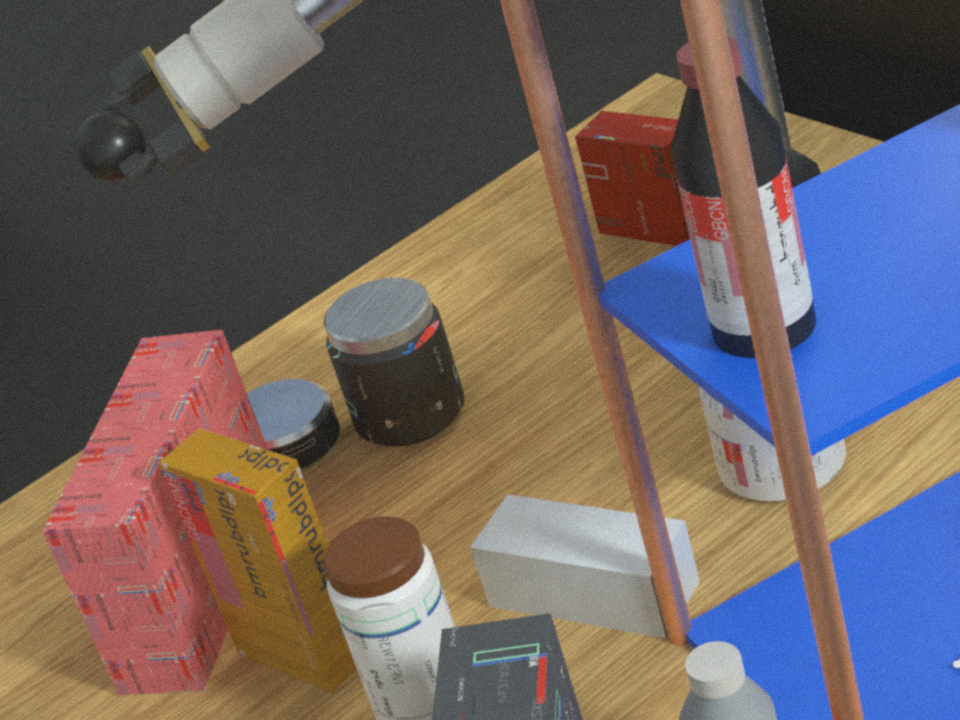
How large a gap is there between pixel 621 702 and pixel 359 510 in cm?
30.1

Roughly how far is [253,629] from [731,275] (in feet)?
1.57

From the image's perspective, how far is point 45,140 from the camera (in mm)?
3653

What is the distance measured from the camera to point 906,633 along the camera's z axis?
4.246 feet

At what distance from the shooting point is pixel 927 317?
1.10 metres

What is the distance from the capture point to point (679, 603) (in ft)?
4.36

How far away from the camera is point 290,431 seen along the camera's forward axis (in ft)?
5.19

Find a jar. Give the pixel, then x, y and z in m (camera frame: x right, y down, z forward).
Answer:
[389,613], at (-0.053, 0.148, 1.248)

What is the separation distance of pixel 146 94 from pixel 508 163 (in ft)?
6.22

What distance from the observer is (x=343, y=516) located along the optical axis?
1541 millimetres

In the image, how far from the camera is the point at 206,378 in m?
1.47

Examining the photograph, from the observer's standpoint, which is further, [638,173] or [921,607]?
[638,173]

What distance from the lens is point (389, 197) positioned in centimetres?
319.8

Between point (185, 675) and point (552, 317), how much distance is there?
0.44 m

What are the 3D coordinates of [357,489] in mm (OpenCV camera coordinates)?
(-89, 95, 1563)

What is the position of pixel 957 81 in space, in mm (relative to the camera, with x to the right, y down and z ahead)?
(401, -234, 1798)

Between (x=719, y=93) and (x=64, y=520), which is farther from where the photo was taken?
(x=64, y=520)
